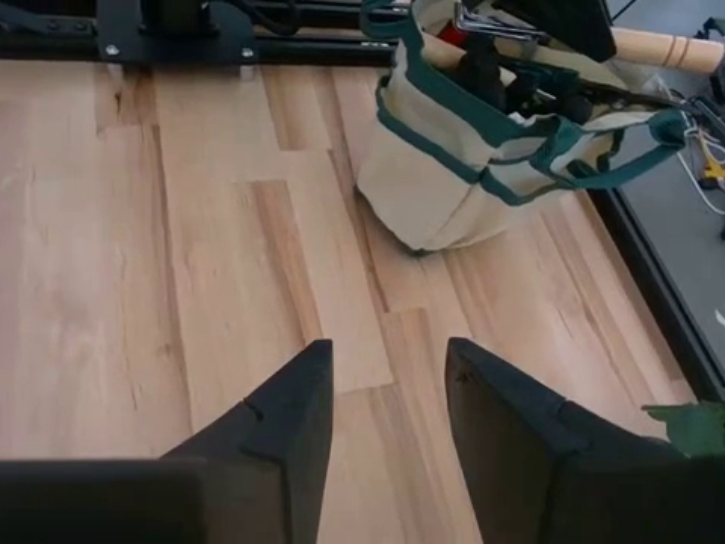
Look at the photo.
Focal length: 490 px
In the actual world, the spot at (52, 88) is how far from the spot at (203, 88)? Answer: 115 millimeters
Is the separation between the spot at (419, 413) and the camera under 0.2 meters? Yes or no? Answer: No
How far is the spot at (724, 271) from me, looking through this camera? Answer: 1778 millimeters
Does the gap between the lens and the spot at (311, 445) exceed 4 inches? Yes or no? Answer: No
